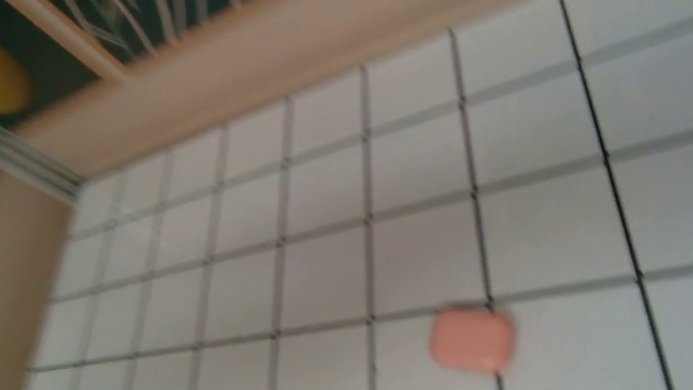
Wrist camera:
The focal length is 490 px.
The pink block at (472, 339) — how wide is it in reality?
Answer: 0.061 metres
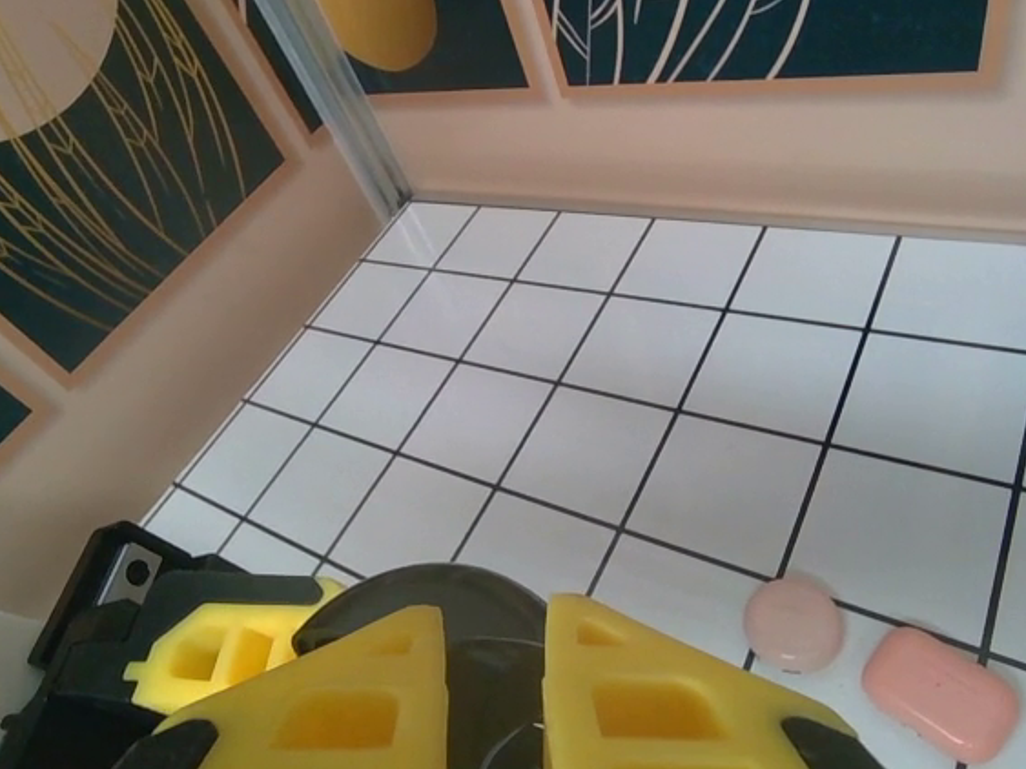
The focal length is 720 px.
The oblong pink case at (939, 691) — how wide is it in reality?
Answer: 0.042 metres
